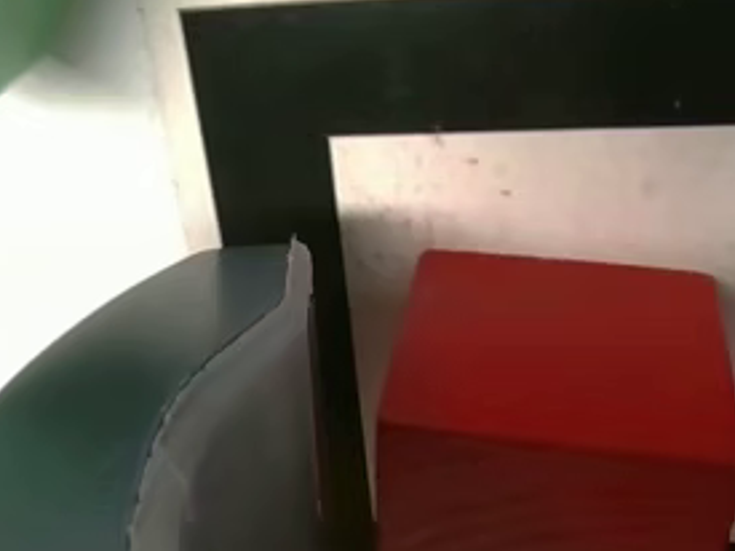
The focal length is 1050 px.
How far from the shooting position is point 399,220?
5.83 inches

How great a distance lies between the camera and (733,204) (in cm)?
13.9

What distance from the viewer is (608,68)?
0.133 m

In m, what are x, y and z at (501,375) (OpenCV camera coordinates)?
(0.016, 0.012, 0.125)

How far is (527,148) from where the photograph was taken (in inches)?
5.50

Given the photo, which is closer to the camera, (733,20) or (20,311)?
(733,20)

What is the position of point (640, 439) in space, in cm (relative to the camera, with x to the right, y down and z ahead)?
(3.0, 1.8, 11.5)

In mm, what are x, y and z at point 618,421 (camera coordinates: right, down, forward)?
(28, 16, 118)

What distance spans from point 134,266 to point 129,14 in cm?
3.9

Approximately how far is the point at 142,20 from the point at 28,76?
2.0cm

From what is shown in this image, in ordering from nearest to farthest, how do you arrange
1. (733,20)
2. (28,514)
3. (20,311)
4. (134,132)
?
(28,514) < (733,20) < (134,132) < (20,311)

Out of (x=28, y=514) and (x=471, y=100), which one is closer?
(x=28, y=514)

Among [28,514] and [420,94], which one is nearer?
[28,514]

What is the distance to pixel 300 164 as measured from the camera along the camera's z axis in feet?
0.480

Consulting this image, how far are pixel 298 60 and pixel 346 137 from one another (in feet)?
0.040

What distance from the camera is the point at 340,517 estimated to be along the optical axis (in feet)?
0.584

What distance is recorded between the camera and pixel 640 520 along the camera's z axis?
4.61 inches

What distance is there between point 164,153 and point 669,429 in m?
0.078

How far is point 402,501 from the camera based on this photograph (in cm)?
12.1

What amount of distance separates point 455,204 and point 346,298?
0.023 m

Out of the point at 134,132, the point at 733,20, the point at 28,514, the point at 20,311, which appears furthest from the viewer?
the point at 20,311

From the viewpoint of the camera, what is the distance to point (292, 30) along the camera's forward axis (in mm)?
137

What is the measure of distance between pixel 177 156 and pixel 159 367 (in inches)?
2.31
